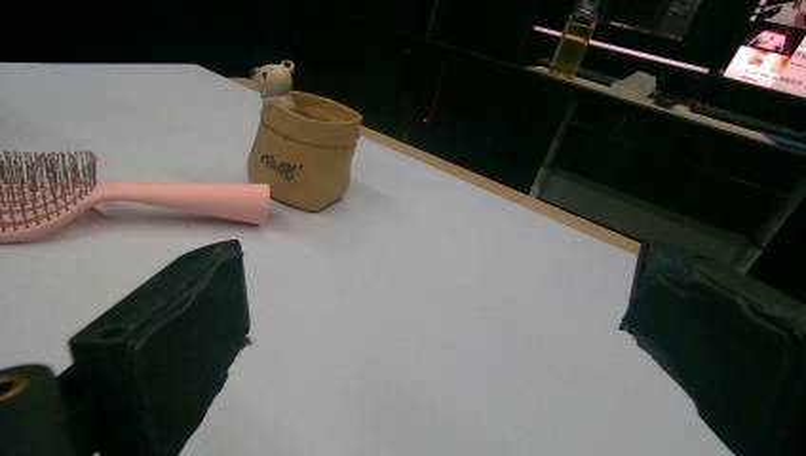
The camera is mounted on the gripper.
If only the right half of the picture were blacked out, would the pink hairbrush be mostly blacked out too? no
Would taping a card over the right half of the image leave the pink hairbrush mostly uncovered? yes
